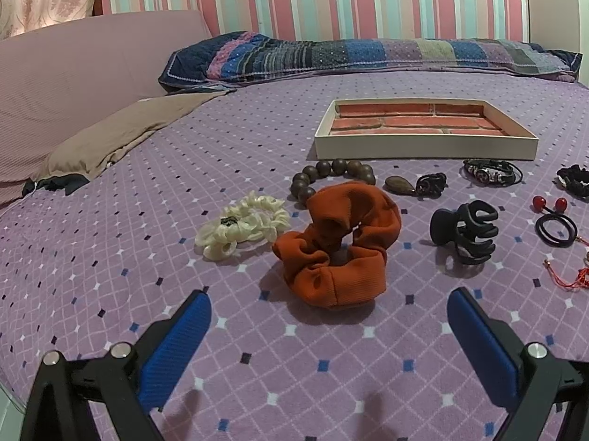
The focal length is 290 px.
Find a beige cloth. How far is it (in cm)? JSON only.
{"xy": [101, 144], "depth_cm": 58.6}
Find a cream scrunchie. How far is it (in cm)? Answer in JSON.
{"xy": [255, 218], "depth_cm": 22.3}
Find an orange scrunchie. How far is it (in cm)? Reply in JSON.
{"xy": [341, 207], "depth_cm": 19.0}
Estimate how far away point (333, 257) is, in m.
0.221
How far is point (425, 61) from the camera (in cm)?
110.3
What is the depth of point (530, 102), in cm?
64.5
